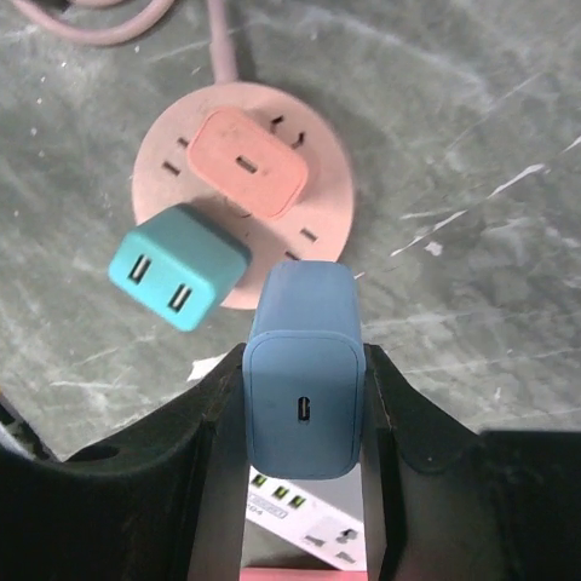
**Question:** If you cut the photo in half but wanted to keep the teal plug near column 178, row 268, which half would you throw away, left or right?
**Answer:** right

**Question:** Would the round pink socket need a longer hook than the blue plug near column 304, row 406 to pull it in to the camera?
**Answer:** yes

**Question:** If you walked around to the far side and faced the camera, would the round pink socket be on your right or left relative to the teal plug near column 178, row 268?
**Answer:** left

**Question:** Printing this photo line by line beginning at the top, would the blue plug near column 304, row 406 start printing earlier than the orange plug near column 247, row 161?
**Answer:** no

